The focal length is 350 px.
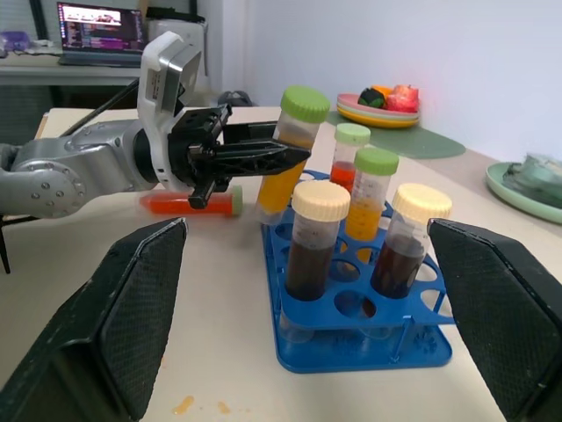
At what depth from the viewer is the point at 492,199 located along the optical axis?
50.3cm

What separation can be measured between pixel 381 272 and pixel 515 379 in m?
0.173

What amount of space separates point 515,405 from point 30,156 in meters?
0.323

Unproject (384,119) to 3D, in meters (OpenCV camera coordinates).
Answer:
(0.225, -0.200, 0.739)

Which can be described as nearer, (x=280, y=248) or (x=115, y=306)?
(x=115, y=306)

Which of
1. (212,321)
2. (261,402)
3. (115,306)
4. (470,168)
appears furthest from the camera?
(470,168)

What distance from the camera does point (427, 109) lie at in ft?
2.599

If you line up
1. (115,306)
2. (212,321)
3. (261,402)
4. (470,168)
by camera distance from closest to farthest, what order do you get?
1. (115,306)
2. (261,402)
3. (212,321)
4. (470,168)

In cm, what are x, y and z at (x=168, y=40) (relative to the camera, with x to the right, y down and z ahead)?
(-7.4, -11.7, 23.2)

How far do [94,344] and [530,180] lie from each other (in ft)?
1.883

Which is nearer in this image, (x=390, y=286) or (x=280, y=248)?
(x=390, y=286)

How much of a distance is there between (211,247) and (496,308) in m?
0.292

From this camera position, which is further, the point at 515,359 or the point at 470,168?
the point at 470,168

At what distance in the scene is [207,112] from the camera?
28.7cm

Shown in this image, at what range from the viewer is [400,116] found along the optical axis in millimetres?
743

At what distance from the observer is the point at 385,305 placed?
232 millimetres

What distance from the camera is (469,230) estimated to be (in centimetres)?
8.3

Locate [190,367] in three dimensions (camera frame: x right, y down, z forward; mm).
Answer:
(-58, 101, 228)

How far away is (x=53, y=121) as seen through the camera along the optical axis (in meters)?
0.636

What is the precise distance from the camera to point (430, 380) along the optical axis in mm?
234

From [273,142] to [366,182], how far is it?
0.263ft

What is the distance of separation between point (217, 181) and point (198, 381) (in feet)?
0.478

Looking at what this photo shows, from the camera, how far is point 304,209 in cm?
19.9
